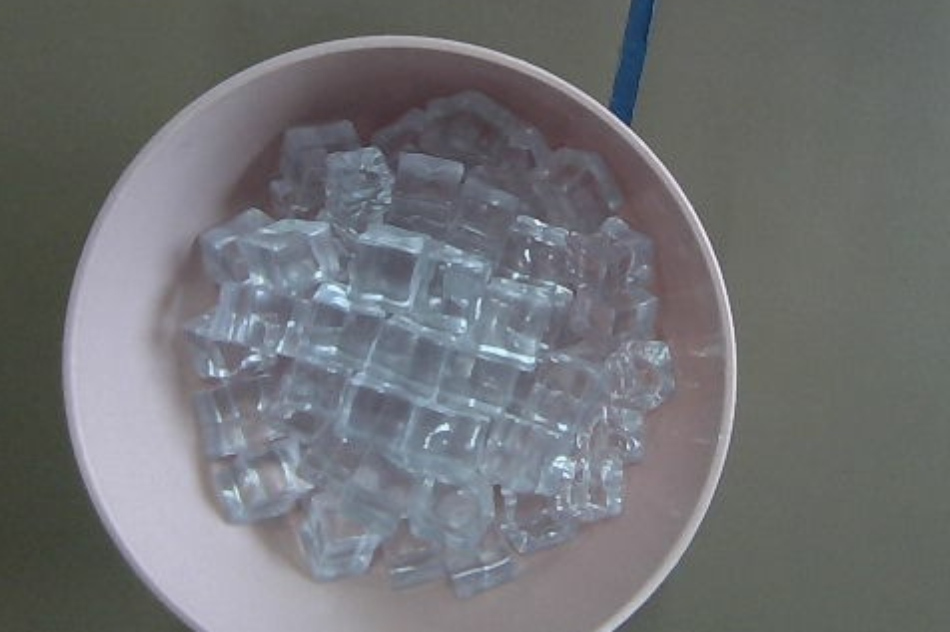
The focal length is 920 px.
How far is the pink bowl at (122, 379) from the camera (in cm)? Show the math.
True span ≈ 20.2 cm
Opposite edges: (62, 356), (735, 356)
Span in pixels = 735 - 62 = 673 px
Depth = focal length · true span / span in pixels = 920 · 20.2 / 673 = 27.6 cm
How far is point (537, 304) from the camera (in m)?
0.314
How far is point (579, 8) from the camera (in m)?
0.367
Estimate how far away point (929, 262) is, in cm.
37.0
